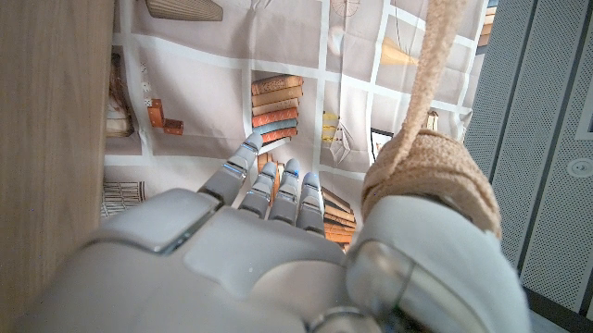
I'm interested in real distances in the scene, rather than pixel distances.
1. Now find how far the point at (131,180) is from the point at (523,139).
Estimated: 153.6 cm.
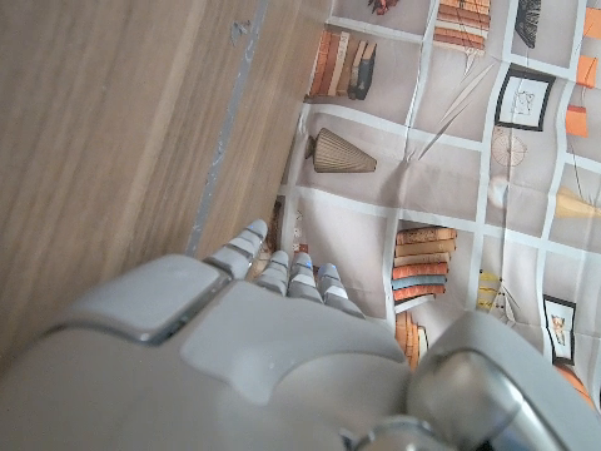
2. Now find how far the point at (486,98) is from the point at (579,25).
Estimated: 23.7 cm.
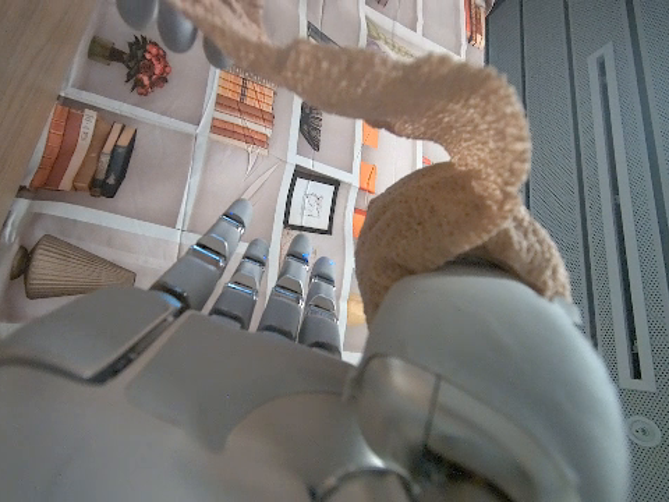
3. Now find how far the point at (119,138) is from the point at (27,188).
Estimated: 13.4 cm.
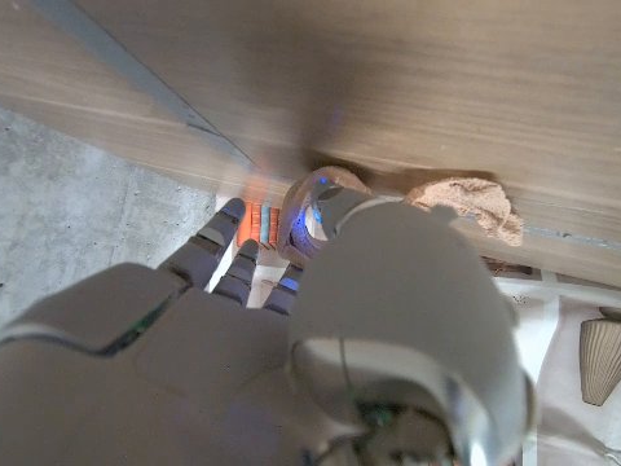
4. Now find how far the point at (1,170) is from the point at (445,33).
Estimated: 36.2 cm.
